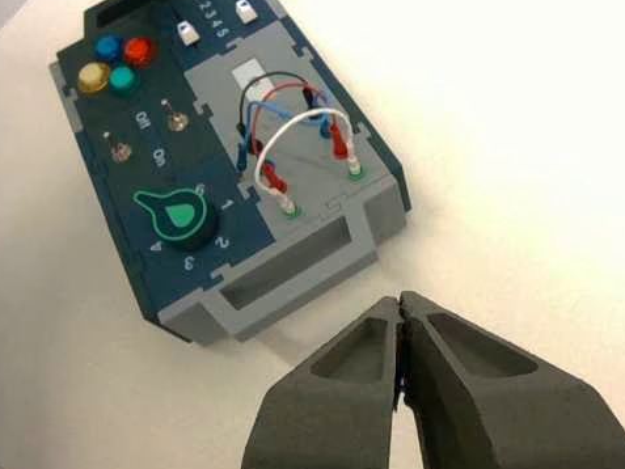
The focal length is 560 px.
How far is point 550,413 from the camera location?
0.075m

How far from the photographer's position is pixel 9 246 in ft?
1.922

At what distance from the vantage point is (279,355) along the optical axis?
46.7 cm

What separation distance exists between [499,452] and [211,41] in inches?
19.84

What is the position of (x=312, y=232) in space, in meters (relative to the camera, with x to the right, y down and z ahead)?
(0.001, -0.002, 0.410)

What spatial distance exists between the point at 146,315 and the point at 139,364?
9.7cm

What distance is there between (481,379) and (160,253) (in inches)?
14.74

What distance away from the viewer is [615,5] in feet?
1.711

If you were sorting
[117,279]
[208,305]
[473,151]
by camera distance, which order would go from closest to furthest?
[208,305] → [473,151] → [117,279]

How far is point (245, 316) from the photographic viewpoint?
0.397 m

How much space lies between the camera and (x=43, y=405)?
19.92 inches

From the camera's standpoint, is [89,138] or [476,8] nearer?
[89,138]

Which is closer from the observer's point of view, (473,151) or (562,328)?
(562,328)

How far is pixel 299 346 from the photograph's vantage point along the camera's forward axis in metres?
0.466

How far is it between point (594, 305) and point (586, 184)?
10.8 cm

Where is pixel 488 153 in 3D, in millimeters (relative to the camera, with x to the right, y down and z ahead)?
(160, -73, 492)

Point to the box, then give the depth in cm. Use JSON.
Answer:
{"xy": [210, 282], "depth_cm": 41.4}

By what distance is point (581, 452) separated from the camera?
69mm
